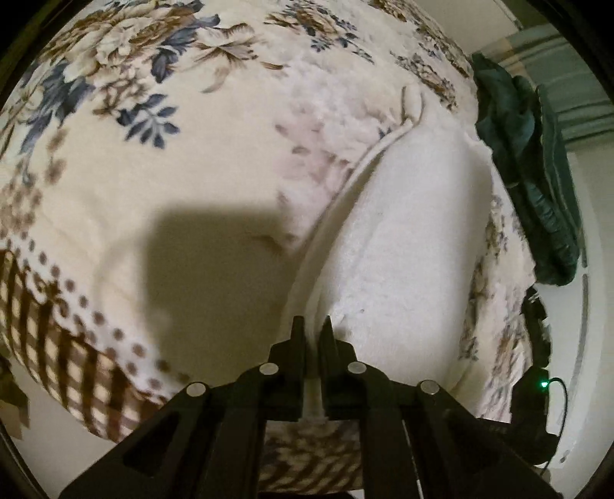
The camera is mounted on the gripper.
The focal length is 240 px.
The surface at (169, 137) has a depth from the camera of 15.4 cm.
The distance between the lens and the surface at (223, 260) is 17.1 cm.
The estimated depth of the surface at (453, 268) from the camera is 28.7 cm.
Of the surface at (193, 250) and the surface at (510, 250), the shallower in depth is the surface at (193, 250).
